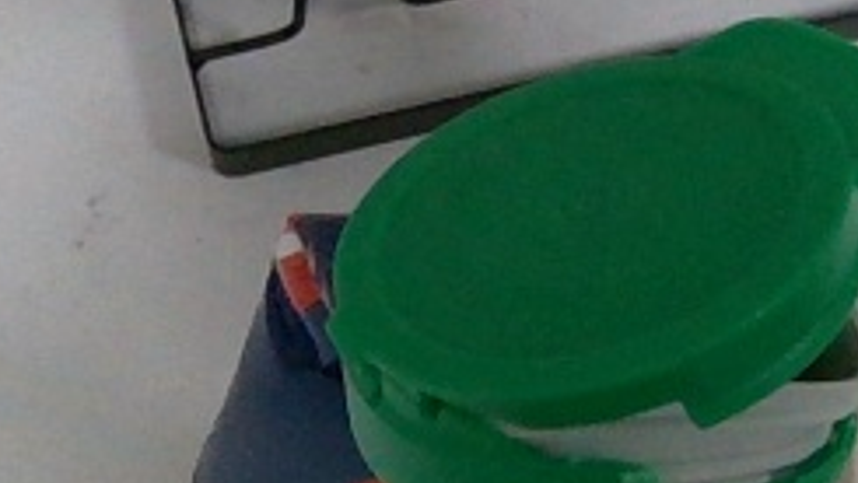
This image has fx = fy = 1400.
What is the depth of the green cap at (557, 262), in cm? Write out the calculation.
Real size ~ 2.8 cm
Edge pixels: (357, 208), (830, 337)
Apparent size = sqrt((830 - 357)**2 + (337 - 208)**2) = 490 px
Depth = focal length * real size / apparent size = 1400 * 2.8 / 490 = 8.0 cm
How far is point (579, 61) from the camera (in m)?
0.327
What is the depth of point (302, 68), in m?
0.319
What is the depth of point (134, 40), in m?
0.324
